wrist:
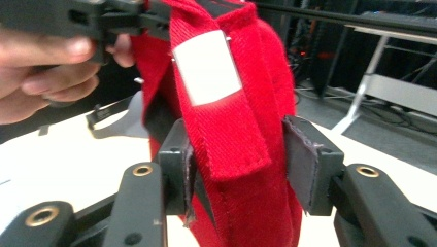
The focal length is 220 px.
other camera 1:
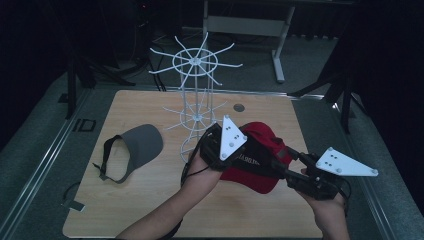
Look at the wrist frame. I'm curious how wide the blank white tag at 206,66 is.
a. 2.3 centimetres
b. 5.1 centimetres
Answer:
a
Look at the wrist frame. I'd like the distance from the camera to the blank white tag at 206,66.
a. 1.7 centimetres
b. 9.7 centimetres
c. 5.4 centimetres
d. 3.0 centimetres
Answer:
b
